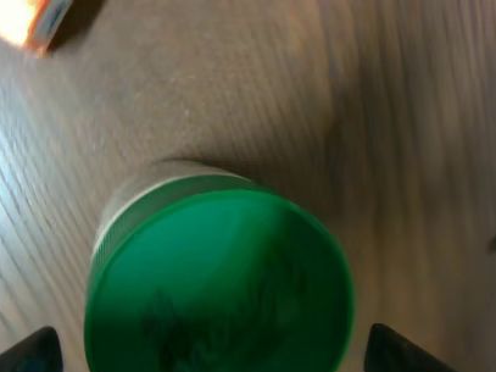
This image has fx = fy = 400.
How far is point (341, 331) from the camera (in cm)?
9.7
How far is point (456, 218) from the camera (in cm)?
20.2
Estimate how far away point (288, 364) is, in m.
0.10
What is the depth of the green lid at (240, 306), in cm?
9.5
